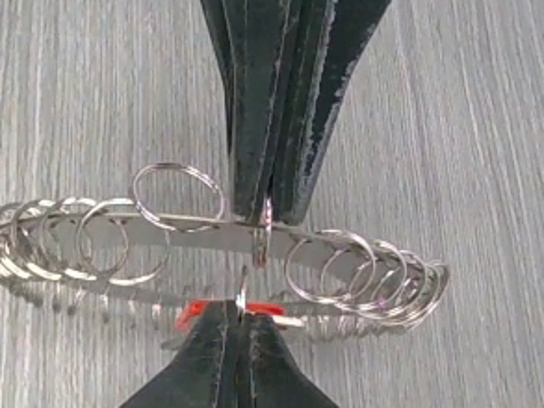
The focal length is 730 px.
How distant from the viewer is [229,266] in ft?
1.121

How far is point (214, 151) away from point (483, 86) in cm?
16.1

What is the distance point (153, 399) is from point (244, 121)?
6.1 centimetres

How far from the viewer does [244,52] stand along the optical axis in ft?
0.420

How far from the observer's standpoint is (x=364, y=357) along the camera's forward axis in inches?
13.61

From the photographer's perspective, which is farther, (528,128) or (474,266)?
(528,128)

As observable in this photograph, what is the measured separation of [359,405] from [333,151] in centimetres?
12.9

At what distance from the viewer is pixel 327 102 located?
0.442 feet

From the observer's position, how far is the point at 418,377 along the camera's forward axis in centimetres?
34.8

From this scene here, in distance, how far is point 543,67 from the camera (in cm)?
42.8

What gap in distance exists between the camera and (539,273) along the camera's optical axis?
0.382 metres

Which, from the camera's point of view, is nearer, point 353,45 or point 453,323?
point 353,45

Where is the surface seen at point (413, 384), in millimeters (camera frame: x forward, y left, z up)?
(346, -67, -87)

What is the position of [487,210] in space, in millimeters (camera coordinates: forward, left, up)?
(388, -114, -4)

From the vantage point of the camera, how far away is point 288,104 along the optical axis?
0.136 meters

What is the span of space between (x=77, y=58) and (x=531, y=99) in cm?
25.1

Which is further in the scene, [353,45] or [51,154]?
[51,154]

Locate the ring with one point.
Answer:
(71, 243)
